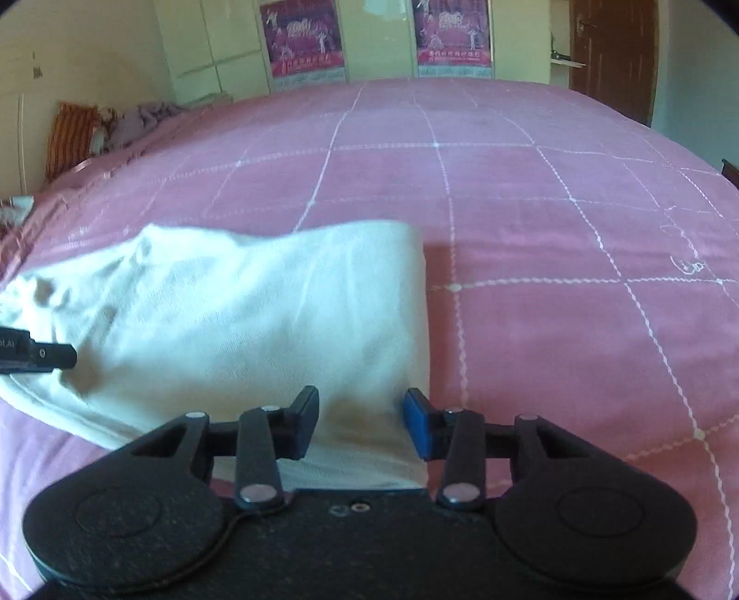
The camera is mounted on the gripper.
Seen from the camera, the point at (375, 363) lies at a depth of 16.2 cm.
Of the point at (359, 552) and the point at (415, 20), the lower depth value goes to the point at (359, 552).
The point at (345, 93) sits 84.0 cm from the camera.
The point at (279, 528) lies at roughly 4.8 cm from the camera.
